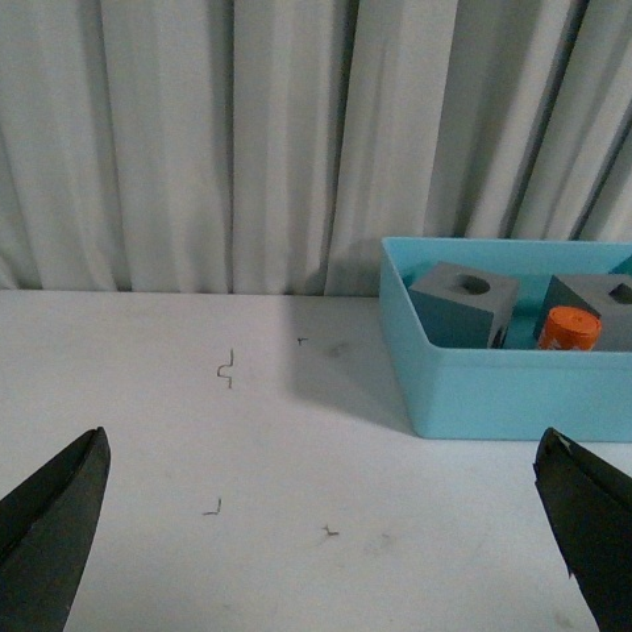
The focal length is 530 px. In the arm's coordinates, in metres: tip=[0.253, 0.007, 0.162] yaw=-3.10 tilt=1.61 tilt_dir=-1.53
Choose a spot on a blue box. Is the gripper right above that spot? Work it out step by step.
Blue box: pixel (458, 394)
Spot straight below the gripper: below the picture
Gap right in the picture: about 0.162 m
Gap up in the picture: about 0.282 m
Picture right, in the arm's axes = (cos(yaw), sin(yaw)) = (cos(-3.10), sin(-3.10)) = (-0.999, -0.042)
Picture up, in the arm's axes = (-sin(yaw), cos(yaw)) = (0.042, -0.999)
Move = gap right * picture right + gap up * picture up = 0.162 * (-0.999, -0.042) + 0.282 * (0.042, -0.999) = (-0.150, -0.289) m
Goal = tip + move = (0.253, 0.007) + (-0.150, -0.289) = (0.103, -0.282) m
Length of the move = sqrt((-0.150)^2 + (-0.289)^2) = 0.326 m
Lined up (within 0.02 m)? 0.326 >= 0.02, so no
